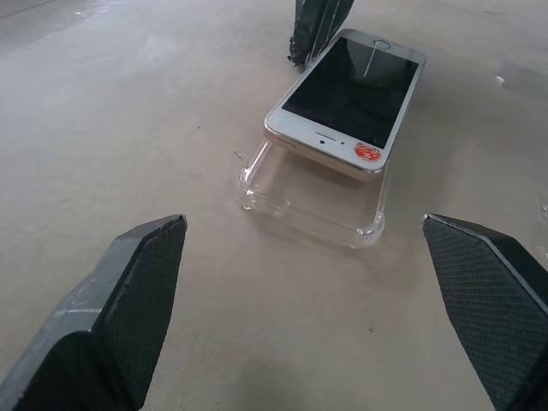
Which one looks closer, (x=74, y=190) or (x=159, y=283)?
(x=159, y=283)

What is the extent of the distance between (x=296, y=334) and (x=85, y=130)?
138mm

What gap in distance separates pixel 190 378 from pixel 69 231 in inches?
2.91

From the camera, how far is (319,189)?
0.514ft

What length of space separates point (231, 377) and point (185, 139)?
11.2cm

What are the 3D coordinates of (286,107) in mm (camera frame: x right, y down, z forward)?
(6, -48, 162)

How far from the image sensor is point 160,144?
0.536ft

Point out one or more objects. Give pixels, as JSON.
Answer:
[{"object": "clear case", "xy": [310, 196]}]

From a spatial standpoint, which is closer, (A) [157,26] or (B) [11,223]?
(B) [11,223]

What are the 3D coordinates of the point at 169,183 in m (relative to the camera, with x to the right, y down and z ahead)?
(-0.046, -0.011, 0.149)

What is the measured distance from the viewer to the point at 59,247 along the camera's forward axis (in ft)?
0.408

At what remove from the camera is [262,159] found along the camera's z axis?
6.53 inches

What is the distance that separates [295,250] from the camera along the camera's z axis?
0.135 meters

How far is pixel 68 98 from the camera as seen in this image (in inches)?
6.96

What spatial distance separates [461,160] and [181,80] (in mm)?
163

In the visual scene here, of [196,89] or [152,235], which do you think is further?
[196,89]

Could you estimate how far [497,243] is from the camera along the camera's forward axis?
70mm

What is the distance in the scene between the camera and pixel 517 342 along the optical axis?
0.061m
